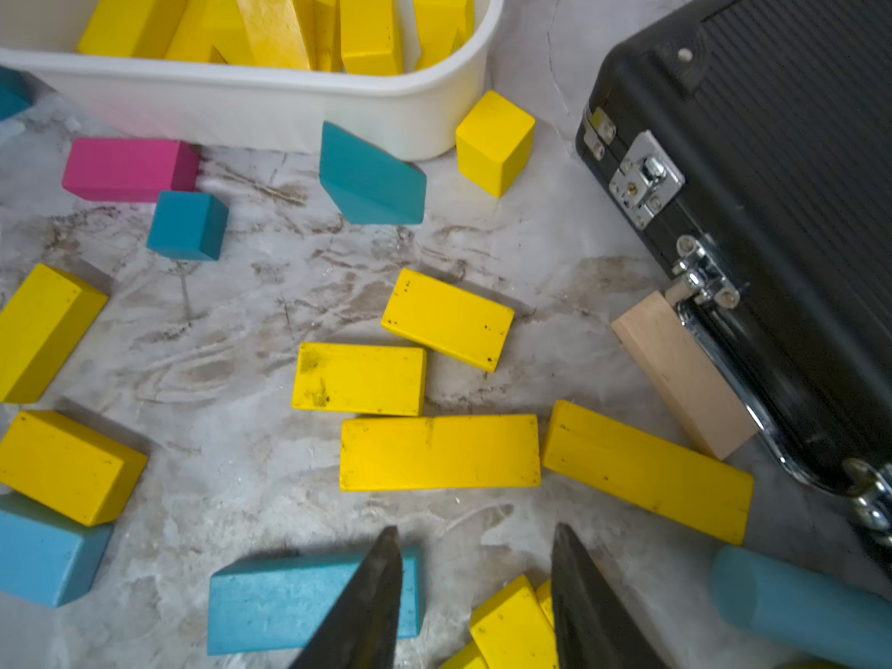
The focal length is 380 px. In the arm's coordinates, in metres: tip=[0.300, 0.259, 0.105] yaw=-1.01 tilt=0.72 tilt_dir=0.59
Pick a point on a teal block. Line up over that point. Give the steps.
Teal block: at (375, 187)
Spot straight below the gripper: (484, 496)
Error right in the picture ≈ -0.055 m
Error up in the picture ≈ 0.138 m
Picture right, in the arm's axes = (cos(yaw), sin(yaw)) = (cos(-1.01), sin(-1.01)) = (0.532, -0.847)
Picture up, in the arm's axes = (-sin(yaw), cos(yaw)) = (0.847, 0.532)
Move = error right × picture right + error up × picture up = -0.055 × (0.532, -0.847) + 0.138 × (0.847, 0.532) = (0.088, 0.120) m
Goal = tip + move = (0.300, 0.259) + (0.088, 0.120) = (0.388, 0.379) m
Distance to move = √(0.088² + 0.120²) = 0.149 m
Lined up already (within 0.02 m)? 0.149 ≥ 0.02, so no
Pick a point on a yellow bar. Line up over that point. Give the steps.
Yellow bar: at (680, 484)
Spot straight below the gripper: (484, 496)
Error right in the picture ≈ 0.088 m
Error up in the picture ≈ 0.007 m
Picture right, in the arm's axes = (cos(yaw), sin(yaw)) = (cos(-1.01), sin(-1.01)) = (0.532, -0.847)
Picture up, in the arm's axes = (-sin(yaw), cos(yaw)) = (0.847, 0.532)
Move = error right × picture right + error up × picture up = 0.088 × (0.532, -0.847) + 0.007 × (0.847, 0.532) = (0.053, -0.071) m
Goal = tip + move = (0.300, 0.259) + (0.053, -0.071) = (0.353, 0.188) m
Distance to move = √(0.053² + (-0.071)²) = 0.089 m
Lined up already (within 0.02 m)? 0.089 ≥ 0.02, so no
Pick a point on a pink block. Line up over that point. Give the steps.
Pink block: at (115, 170)
Spot straight below the gripper: (484, 496)
Error right in the picture ≈ -0.197 m
Error up in the picture ≈ 0.152 m
Picture right, in the arm's axes = (cos(yaw), sin(yaw)) = (cos(-1.01), sin(-1.01)) = (0.532, -0.847)
Picture up, in the arm's axes = (-sin(yaw), cos(yaw)) = (0.847, 0.532)
Move = error right × picture right + error up × picture up = -0.197 × (0.532, -0.847) + 0.152 × (0.847, 0.532) = (0.024, 0.248) m
Goal = tip + move = (0.300, 0.259) + (0.024, 0.248) = (0.324, 0.507) m
Distance to move = √(0.024² + 0.248²) = 0.249 m
Lined up already (within 0.02 m)? 0.249 ≥ 0.02, so no
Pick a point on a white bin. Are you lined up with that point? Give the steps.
White bin: at (226, 105)
Spot straight below the gripper: (484, 496)
Error right in the picture ≈ -0.118 m
Error up in the picture ≈ 0.162 m
Picture right, in the arm's axes = (cos(yaw), sin(yaw)) = (cos(-1.01), sin(-1.01)) = (0.532, -0.847)
Picture up, in the arm's axes = (-sin(yaw), cos(yaw)) = (0.847, 0.532)
Move = error right × picture right + error up × picture up = -0.118 × (0.532, -0.847) + 0.162 × (0.847, 0.532) = (0.074, 0.186) m
Goal = tip + move = (0.300, 0.259) + (0.074, 0.186) = (0.374, 0.445) m
Distance to move = √(0.074² + 0.186²) = 0.200 m
Lined up (within 0.02 m)? 0.200 ≥ 0.02, so no
